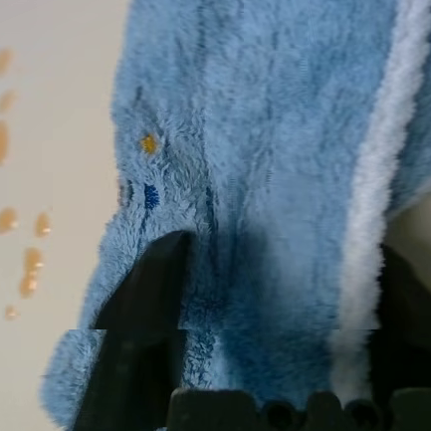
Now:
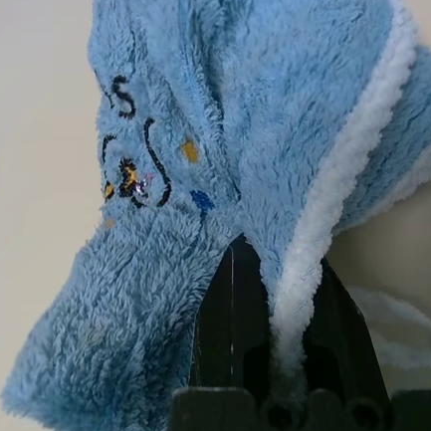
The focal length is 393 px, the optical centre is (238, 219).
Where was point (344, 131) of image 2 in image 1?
moved
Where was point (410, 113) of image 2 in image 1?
moved
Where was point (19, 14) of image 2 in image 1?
out of view
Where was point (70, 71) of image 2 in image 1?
out of view
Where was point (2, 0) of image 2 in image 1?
out of view
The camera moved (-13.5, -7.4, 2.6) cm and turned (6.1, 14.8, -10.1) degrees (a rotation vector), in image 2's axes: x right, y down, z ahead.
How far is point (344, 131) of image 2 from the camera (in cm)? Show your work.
Same point in image 1: it moved, so can't triangulate
Estimated depth: about 9.3 cm
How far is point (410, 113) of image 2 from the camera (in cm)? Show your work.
Same point in image 1: it moved, so can't triangulate
Estimated depth: about 10.5 cm
